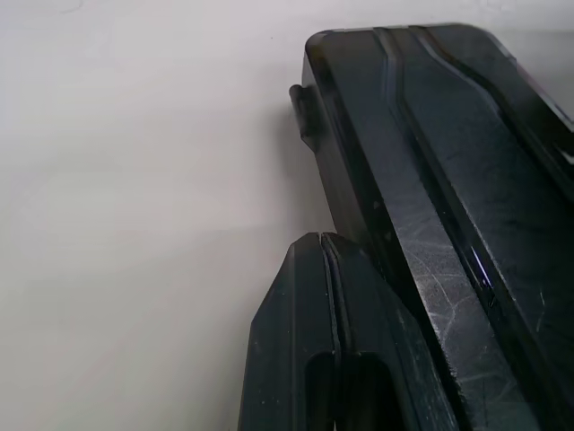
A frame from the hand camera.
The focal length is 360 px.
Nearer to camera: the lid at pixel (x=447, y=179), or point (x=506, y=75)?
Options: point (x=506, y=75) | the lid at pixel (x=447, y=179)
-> the lid at pixel (x=447, y=179)
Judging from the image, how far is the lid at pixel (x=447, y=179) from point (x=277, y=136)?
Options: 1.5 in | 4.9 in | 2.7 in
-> 2.7 in
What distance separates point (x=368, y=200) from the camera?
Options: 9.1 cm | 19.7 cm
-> 9.1 cm
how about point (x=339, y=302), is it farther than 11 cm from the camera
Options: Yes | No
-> No
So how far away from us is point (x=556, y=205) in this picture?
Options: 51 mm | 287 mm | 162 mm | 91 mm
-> 91 mm
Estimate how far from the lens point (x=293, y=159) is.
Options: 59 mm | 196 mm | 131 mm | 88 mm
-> 131 mm
